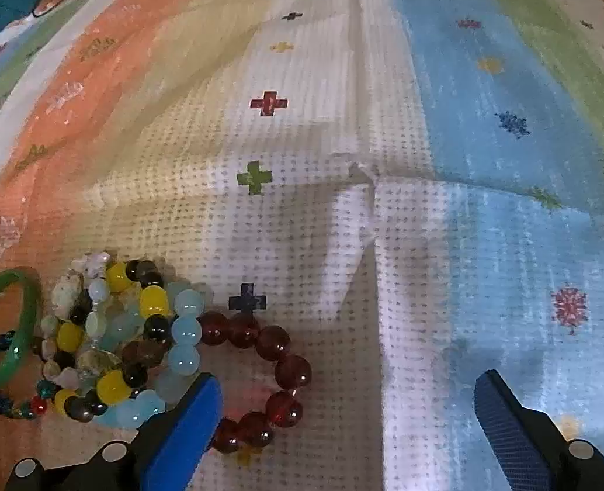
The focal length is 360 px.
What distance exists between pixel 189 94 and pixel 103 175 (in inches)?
2.81

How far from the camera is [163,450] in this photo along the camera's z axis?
6.9cm

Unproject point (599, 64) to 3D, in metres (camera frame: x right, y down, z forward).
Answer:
(0.270, -0.187, 0.222)

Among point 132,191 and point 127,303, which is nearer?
point 127,303

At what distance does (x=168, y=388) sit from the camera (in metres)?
0.117

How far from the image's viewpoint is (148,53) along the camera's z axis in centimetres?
24.4

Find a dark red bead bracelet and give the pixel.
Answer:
(268, 371)

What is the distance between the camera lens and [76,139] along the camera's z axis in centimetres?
20.6

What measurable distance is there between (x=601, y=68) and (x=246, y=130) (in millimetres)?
324

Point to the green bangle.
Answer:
(2, 330)

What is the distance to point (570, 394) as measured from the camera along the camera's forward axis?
11.0cm

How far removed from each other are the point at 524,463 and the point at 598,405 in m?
0.089

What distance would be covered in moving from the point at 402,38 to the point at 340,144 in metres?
0.119

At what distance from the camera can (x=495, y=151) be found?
167 mm

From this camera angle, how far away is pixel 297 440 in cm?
11.6

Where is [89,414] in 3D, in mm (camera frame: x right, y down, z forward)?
(-85, 61, 109)

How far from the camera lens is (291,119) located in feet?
0.599

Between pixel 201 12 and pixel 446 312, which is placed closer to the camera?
pixel 446 312

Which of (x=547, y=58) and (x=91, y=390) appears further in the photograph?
(x=547, y=58)
